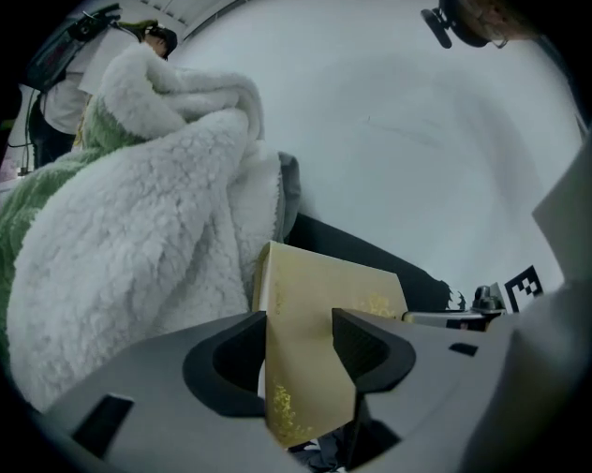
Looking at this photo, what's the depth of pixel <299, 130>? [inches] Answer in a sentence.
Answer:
Along the camera's viewing axis, pixel <299, 130> is 16.0 in out.
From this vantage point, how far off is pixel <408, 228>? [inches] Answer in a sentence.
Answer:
From the lens, pixel <408, 228> is about 11.4 in away.
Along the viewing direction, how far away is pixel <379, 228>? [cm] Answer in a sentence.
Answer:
In camera coordinates, pixel <379, 228> has a depth of 31.6 cm.
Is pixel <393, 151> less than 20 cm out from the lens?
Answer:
No
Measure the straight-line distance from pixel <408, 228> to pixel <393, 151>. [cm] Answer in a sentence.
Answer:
The 3D distance between pixel <408, 228> and pixel <393, 151> comes to 21.6 cm.
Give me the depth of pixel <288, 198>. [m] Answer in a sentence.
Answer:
The camera sees pixel <288, 198> at a depth of 0.278 m.
